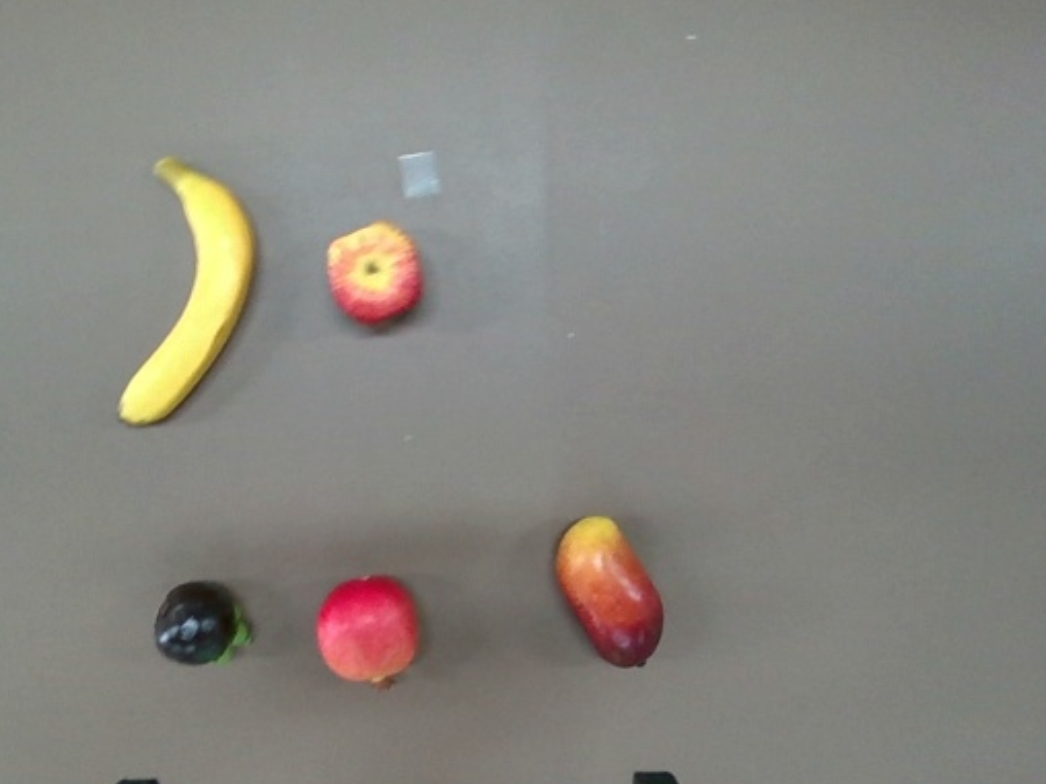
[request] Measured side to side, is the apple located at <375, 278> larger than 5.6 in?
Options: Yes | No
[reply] No
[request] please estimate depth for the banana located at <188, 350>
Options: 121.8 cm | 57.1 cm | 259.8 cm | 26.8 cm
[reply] 57.1 cm
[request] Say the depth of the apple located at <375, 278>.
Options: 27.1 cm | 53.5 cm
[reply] 53.5 cm
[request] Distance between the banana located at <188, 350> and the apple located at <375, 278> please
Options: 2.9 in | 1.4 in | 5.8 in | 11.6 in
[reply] 5.8 in
